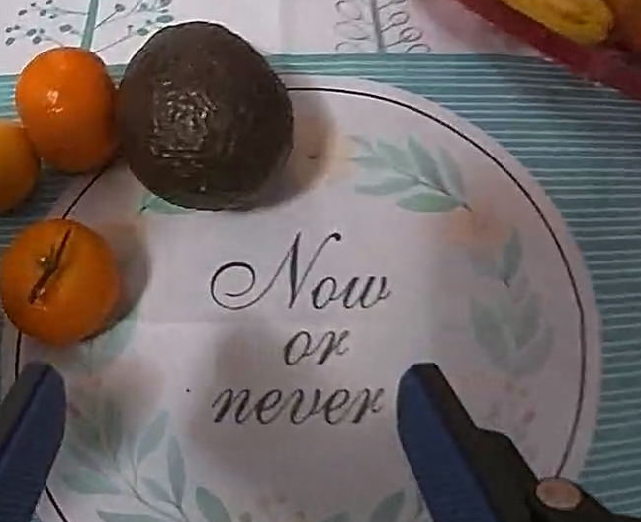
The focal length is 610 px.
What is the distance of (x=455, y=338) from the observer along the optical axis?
0.631 feet

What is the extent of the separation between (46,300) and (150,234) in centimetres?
5.1

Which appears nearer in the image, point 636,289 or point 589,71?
point 589,71

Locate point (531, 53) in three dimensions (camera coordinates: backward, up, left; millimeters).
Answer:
(-236, 85, -92)

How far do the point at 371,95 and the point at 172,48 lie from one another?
0.084 metres

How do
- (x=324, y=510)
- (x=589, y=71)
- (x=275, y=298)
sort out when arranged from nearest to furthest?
(x=589, y=71) < (x=324, y=510) < (x=275, y=298)

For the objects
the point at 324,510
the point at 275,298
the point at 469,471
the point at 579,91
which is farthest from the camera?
the point at 579,91

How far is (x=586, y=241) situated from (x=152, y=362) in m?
0.156

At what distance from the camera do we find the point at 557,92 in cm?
22.9

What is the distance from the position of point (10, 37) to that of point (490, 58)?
21.8cm

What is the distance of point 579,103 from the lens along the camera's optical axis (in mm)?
227

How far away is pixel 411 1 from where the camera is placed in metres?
0.247

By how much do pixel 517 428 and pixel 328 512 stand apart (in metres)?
0.064

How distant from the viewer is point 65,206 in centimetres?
20.9

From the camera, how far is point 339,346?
19.1 cm

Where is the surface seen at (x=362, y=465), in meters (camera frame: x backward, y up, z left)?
(-0.178, -0.062, -0.014)

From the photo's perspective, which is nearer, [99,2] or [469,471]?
[469,471]

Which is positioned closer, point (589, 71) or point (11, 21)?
point (589, 71)

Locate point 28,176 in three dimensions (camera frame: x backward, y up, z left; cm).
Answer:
(-19.4, 2.9, 10.3)

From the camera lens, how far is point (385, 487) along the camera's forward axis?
6.89 inches

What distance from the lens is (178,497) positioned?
0.173 m

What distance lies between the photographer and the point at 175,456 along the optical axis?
177 mm

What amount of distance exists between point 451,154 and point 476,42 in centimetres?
5.9
